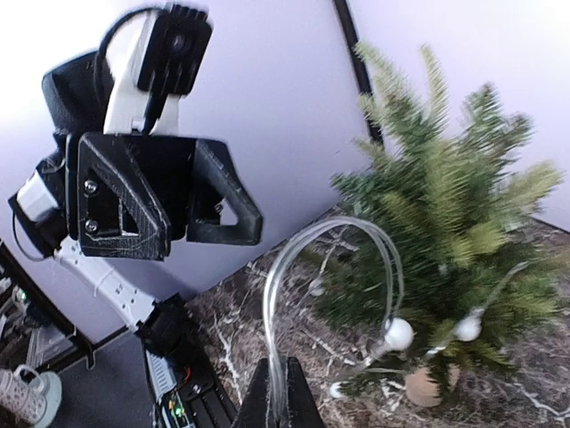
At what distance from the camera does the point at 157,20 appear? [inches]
5.2 inches

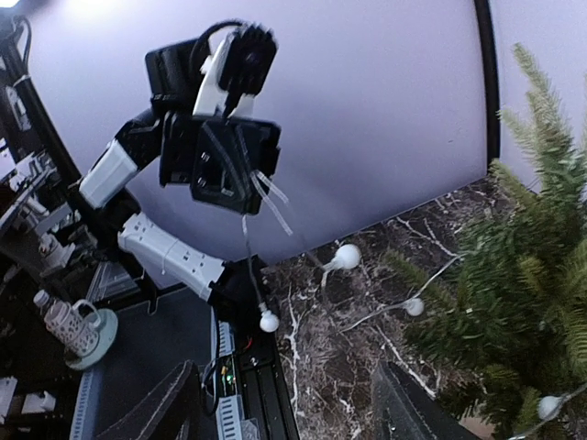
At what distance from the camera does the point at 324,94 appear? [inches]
24.0 inches

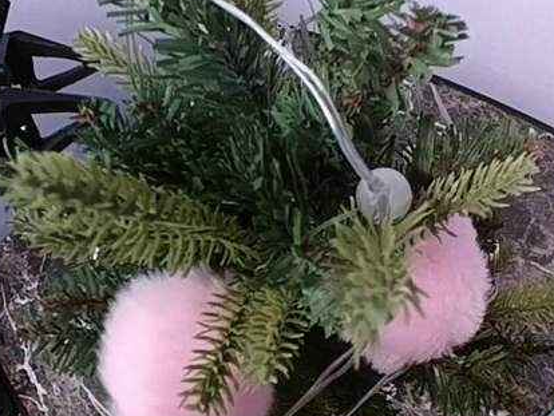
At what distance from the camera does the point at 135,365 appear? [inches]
4.5 inches

